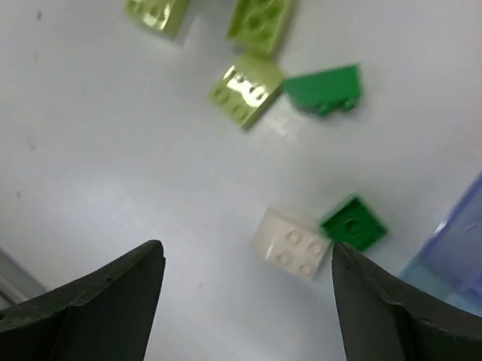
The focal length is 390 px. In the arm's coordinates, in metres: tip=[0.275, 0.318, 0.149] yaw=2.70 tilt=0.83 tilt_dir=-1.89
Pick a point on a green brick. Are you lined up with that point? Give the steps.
Green brick: pixel (258, 24)
Going straight down, the gripper lands at: (277, 219)
Gap right in the image ≈ -0.012 m
Gap up in the image ≈ 0.127 m
Image right, in the arm's axes = (cos(yaw), sin(yaw)) = (cos(2.70), sin(2.70)) = (-0.904, 0.427)
Image up, in the arm's axes = (-sin(yaw), cos(yaw)) = (-0.427, -0.904)
Move = gap right · image right + gap up · image up = -0.012 · (-0.904, 0.427) + 0.127 · (-0.427, -0.904) = (-0.043, -0.120) m
New position = tip + move = (0.275, 0.318) + (-0.043, -0.120) = (0.232, 0.198) m
Distance to move = √((-0.043)² + (-0.120)²) = 0.127 m
Lined up (within 0.02 m)? 0.127 ≥ 0.02, so no
